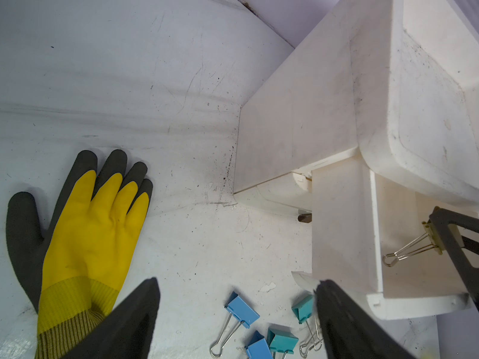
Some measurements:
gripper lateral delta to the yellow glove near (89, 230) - Left by 176 millimeters
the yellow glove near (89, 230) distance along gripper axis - 119 millimeters
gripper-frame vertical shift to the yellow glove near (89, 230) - Down by 69 millimeters
